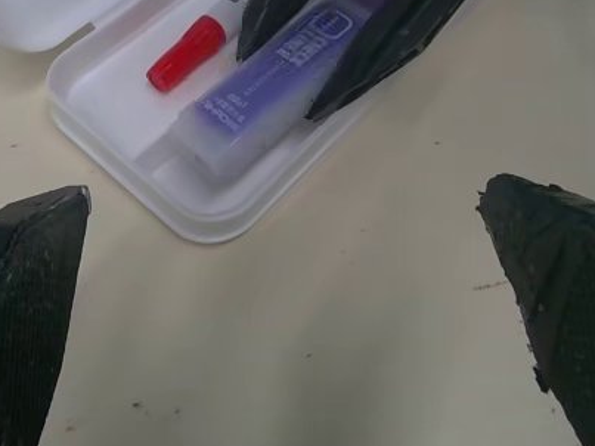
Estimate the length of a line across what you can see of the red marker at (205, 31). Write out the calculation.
Physical span ≈ 1.3 cm
Edges: (195, 21), (220, 46)
Span in pixels = √((220 - 195)² + (46 - 21)²) = 35 px
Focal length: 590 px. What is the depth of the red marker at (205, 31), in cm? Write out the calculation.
Depth = focal length · physical span / span in pixels = 590 · 1.3 / 35 = 21.9 cm
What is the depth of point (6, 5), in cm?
19.3
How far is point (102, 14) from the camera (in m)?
0.22
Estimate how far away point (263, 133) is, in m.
0.19
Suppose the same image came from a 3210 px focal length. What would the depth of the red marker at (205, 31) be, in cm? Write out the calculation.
Depth = focal length · physical span / span in pixels = 3210 · 1.3 / 35 = 119.2 cm
